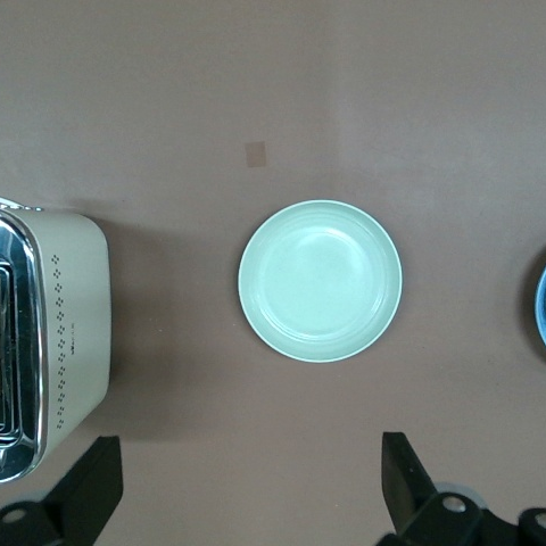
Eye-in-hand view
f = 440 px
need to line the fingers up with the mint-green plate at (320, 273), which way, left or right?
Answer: Right.
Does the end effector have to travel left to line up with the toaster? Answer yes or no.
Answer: Yes.
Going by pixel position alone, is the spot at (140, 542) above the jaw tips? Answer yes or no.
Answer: No.
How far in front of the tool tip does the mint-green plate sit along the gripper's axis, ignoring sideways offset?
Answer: Around 39.3 cm.
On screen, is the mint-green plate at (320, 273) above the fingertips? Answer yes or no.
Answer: Yes.
